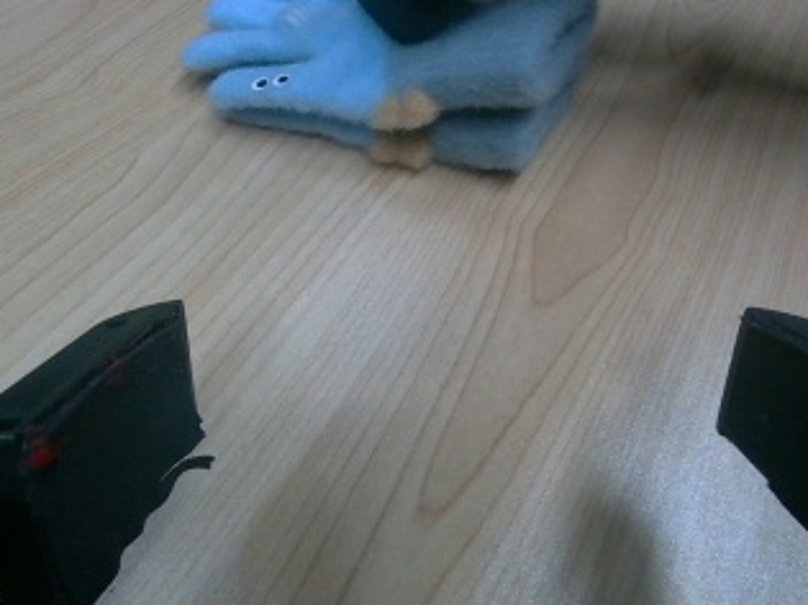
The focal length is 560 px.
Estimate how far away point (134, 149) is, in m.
0.176
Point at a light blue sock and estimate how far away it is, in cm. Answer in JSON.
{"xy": [303, 57], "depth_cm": 17.4}
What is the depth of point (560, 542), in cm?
10.7
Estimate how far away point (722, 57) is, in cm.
20.2
